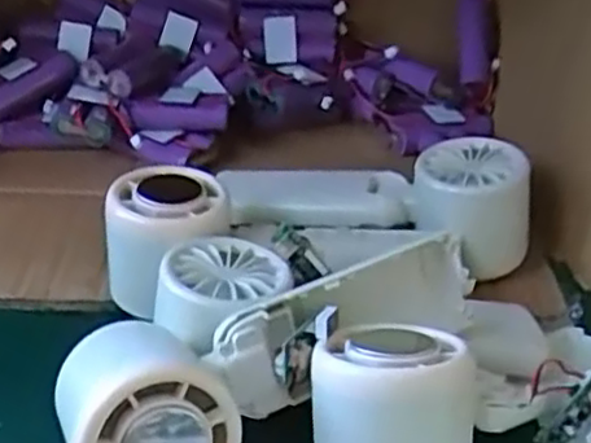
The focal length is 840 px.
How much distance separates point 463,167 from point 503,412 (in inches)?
5.52

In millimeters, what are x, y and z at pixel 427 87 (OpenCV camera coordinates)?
(85, -86, 544)

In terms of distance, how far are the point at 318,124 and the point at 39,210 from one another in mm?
196

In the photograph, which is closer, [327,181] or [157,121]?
[327,181]

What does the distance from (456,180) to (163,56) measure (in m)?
0.236

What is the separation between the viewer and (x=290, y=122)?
21.74 inches

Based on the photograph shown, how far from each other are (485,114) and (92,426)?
38.4cm

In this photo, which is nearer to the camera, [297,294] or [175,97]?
[297,294]

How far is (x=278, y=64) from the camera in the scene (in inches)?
21.95

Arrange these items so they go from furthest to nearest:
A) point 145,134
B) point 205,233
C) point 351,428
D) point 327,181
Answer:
point 145,134
point 327,181
point 205,233
point 351,428

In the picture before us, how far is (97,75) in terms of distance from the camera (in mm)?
493

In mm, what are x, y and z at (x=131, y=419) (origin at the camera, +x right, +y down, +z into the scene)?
(-53, 64, 267)

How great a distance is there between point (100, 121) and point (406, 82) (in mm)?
200

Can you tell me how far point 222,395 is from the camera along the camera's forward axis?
0.279 metres

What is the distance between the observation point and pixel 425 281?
33.0 centimetres

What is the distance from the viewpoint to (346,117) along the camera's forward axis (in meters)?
0.567

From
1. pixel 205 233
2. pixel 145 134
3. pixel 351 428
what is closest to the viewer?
pixel 351 428

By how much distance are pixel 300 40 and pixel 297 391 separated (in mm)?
296

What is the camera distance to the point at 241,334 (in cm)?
30.2

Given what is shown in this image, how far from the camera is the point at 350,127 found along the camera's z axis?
0.559 m

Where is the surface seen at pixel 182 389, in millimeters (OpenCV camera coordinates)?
(-37, 55, 273)

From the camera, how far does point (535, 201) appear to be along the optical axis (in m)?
0.461

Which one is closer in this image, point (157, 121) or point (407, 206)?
point (407, 206)
